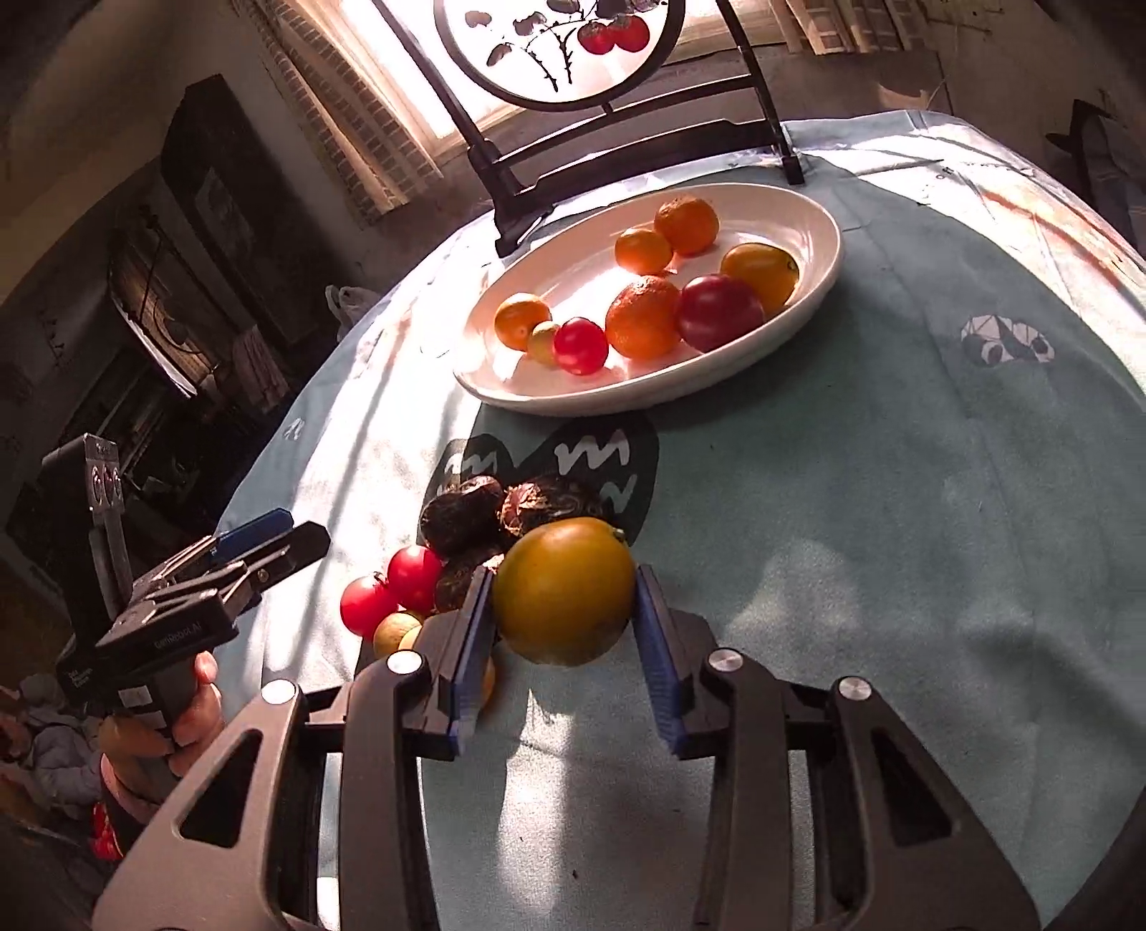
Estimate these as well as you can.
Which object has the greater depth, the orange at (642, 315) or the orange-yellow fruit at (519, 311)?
The orange-yellow fruit.
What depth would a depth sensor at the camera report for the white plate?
Around 33.5 cm.
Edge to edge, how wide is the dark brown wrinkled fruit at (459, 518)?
Around 2.5 cm.
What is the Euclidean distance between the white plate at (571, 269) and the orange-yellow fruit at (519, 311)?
Around 10.8 cm.
